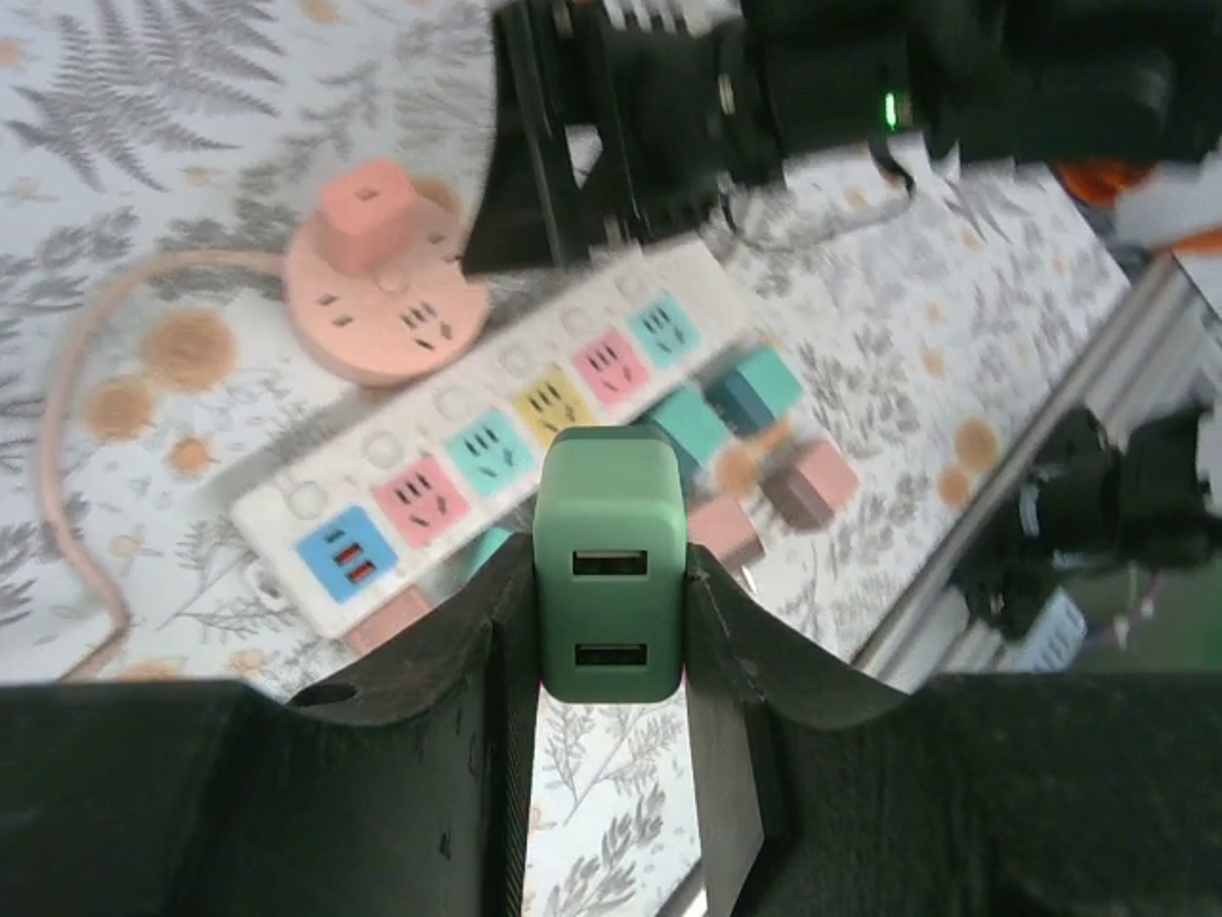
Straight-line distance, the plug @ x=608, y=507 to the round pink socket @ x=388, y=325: 28.4 centimeters.
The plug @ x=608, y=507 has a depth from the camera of 12.3 centimeters.
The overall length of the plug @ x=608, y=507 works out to 5.0 centimeters.
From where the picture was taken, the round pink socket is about 37.4 centimeters away.
